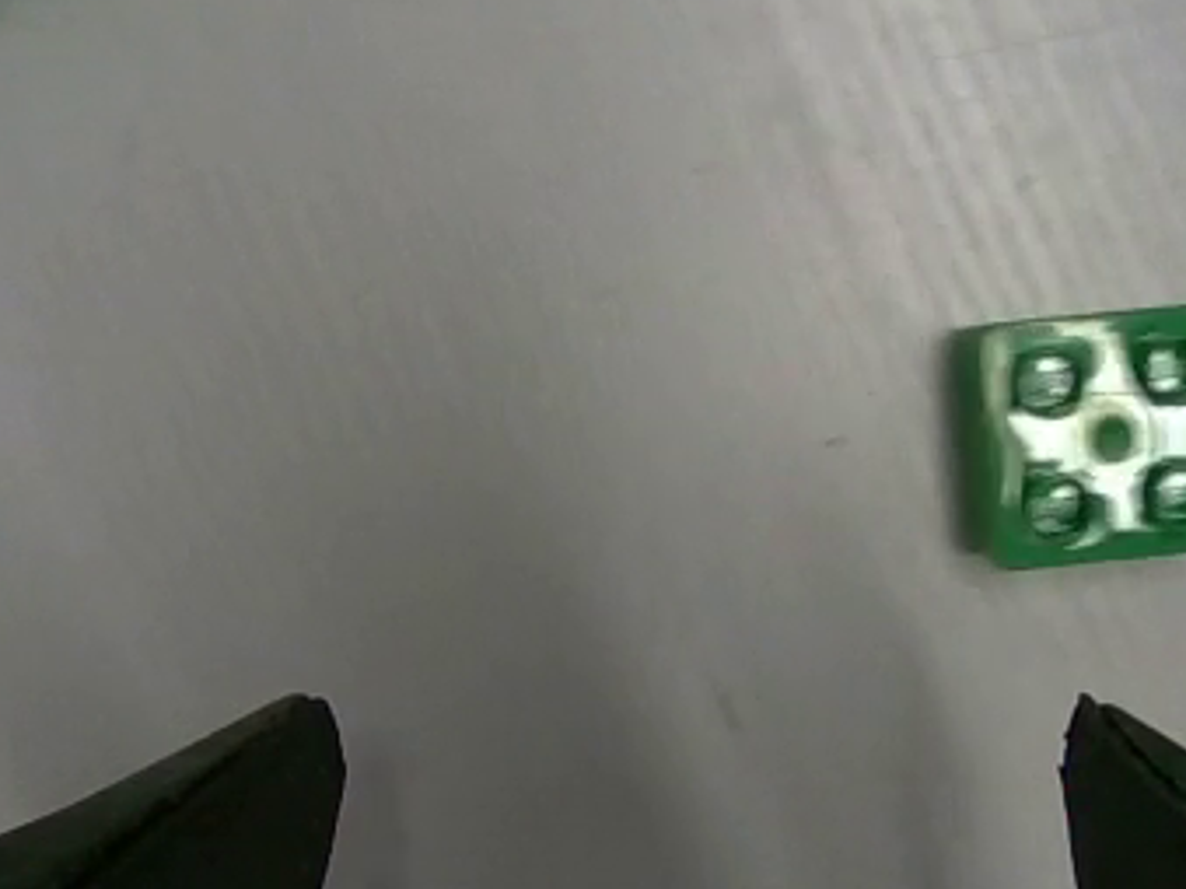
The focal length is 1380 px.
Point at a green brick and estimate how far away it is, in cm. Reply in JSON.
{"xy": [1093, 418], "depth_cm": 17.2}
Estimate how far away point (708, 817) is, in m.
0.199
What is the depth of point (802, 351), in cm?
18.9
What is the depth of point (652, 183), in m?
0.185
